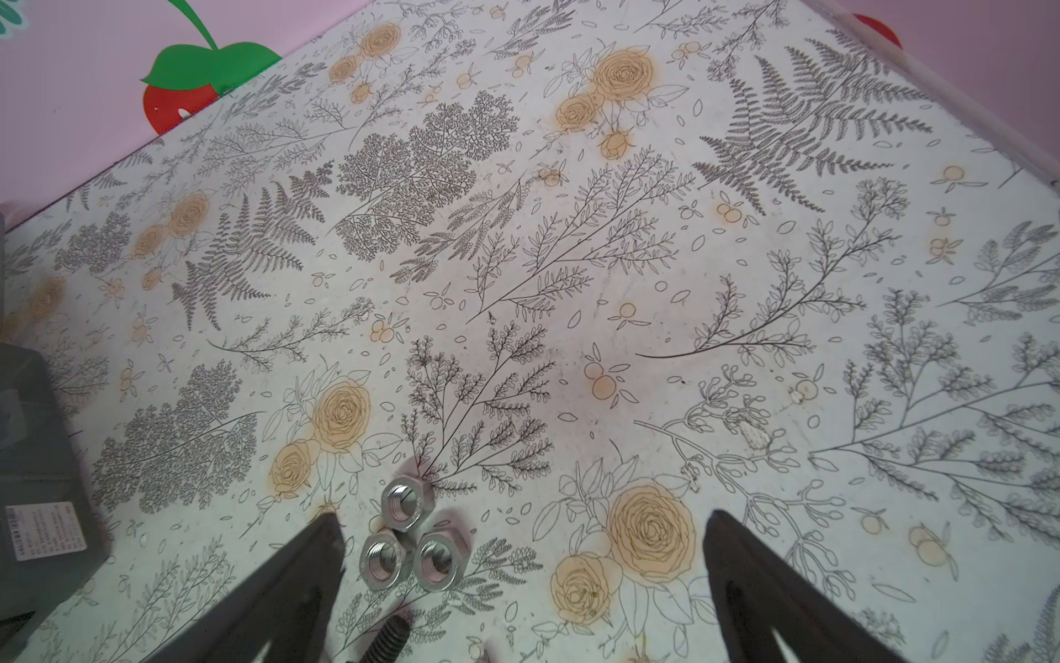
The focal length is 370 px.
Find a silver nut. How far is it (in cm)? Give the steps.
Location: (443, 553)
Endpoints: (413, 559), (468, 559)
Size in the image = 468 − 413 = 55 px
True size ≈ 2.7 cm
Distance from the camera = focal length × true size ÷ size in the image = 370 × 2.7 ÷ 55 = 18.2 cm
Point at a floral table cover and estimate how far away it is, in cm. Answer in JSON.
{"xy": [613, 263], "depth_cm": 22.0}
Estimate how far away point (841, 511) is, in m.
0.161
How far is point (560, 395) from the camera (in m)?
0.203
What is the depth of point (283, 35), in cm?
37.3
